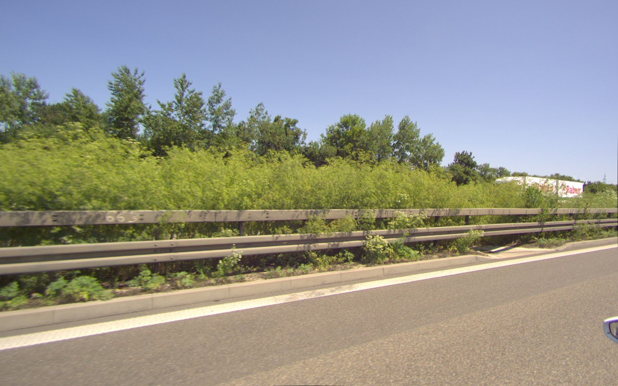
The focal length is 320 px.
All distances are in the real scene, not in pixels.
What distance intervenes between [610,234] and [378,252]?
11817 mm

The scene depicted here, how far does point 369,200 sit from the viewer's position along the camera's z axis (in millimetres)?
6974

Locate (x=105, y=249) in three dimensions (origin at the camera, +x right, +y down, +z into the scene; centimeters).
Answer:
(-280, 71, 431)

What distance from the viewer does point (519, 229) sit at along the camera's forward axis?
10.4 metres

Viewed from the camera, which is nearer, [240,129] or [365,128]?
[240,129]

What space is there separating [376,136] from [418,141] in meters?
7.49

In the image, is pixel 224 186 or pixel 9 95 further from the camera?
pixel 9 95

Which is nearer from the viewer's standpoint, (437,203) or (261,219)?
(261,219)

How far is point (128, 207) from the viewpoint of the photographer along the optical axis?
480 centimetres

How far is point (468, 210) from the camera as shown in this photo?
884 centimetres

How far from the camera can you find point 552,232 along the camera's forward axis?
11973 millimetres

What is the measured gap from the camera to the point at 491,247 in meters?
9.82

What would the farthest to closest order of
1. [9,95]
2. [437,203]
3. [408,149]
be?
[408,149] → [9,95] → [437,203]

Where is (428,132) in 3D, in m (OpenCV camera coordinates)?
(17.67, -9.22, 47.97)

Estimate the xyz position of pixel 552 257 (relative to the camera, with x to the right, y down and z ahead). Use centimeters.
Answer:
(607, 152, 799)

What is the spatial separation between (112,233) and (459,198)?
8.11m

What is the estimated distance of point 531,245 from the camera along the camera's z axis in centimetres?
996

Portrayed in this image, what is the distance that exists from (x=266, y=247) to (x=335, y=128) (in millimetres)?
39130

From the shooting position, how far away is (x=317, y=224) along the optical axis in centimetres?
571

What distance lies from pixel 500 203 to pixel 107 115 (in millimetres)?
29449

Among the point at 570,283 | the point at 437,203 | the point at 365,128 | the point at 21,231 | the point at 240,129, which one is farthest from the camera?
the point at 365,128

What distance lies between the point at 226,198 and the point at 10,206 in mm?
2772

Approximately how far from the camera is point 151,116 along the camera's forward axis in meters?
27.7
